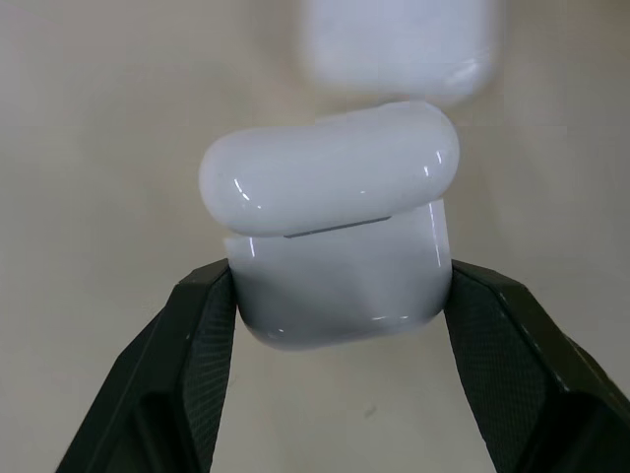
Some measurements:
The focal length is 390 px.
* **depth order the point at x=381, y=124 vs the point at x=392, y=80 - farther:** the point at x=392, y=80
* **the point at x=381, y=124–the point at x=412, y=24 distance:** 3.6 cm
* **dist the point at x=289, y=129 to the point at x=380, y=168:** 2.1 cm
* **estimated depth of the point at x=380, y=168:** 7.5 cm
